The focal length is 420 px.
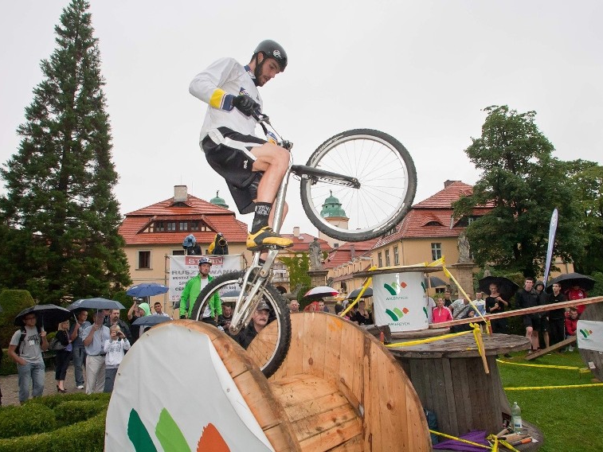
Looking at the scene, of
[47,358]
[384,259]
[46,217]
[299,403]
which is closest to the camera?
[299,403]

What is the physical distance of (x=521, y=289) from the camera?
13019mm

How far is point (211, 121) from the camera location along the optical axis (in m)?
3.44

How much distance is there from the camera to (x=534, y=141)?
34161 millimetres

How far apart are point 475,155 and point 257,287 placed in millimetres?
36071

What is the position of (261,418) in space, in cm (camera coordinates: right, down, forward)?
(-16, 79, 174)

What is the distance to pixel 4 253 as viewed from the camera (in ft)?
102

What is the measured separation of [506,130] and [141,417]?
38045 millimetres

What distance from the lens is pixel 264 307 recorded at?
159 inches

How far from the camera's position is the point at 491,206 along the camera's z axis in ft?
129

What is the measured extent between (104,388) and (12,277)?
26.3 m

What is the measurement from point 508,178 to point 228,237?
27170 mm

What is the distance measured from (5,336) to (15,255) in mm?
15392

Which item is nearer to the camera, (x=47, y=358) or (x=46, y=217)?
(x=47, y=358)

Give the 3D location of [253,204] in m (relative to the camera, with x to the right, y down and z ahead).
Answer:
(-0.40, -0.18, 3.59)

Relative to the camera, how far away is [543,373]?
10.0 m

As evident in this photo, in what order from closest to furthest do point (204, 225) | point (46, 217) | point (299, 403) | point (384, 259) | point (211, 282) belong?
1. point (299, 403)
2. point (211, 282)
3. point (46, 217)
4. point (204, 225)
5. point (384, 259)

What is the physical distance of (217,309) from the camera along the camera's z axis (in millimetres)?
4870

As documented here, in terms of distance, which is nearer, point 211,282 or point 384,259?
point 211,282

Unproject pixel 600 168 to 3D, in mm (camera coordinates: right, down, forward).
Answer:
(29430, -5685, 41223)

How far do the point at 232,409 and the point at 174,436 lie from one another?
1.83ft

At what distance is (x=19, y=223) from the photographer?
32.0m

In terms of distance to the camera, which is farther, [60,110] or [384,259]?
[384,259]
